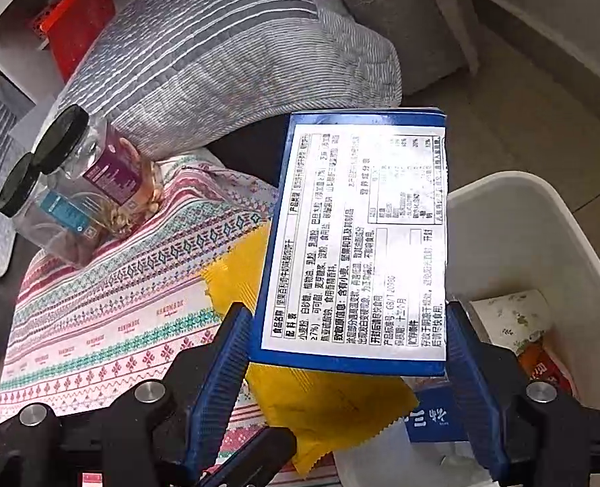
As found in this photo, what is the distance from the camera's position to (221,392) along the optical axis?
3.56 inches

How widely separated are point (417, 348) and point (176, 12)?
0.594 m

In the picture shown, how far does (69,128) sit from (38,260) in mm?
349

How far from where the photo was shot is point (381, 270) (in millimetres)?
117

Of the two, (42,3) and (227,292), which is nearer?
(227,292)

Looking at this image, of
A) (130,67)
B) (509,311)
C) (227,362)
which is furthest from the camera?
(130,67)

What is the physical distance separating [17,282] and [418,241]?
1144mm

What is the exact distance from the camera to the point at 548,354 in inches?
15.56

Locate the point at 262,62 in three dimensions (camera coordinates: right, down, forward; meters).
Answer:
(-0.047, -0.205, 0.442)

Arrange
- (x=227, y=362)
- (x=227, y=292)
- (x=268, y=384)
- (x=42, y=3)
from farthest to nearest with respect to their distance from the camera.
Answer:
(x=42, y=3)
(x=227, y=292)
(x=268, y=384)
(x=227, y=362)

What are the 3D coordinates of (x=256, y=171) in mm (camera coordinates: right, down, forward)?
(-65, -106, 611)

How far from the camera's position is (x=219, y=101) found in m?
0.486

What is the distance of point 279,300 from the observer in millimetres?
120

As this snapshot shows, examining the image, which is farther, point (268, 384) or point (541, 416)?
point (268, 384)

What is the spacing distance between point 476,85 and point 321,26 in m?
0.402

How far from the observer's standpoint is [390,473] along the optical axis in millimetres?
279

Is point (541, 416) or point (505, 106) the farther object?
point (505, 106)

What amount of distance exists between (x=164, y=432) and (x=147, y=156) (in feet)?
1.759

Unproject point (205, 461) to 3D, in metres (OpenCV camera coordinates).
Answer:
(-0.020, 0.044, 0.074)

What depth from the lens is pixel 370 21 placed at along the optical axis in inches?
22.64

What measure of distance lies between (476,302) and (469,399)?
374 millimetres

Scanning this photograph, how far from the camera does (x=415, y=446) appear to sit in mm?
370

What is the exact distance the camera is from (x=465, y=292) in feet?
1.389
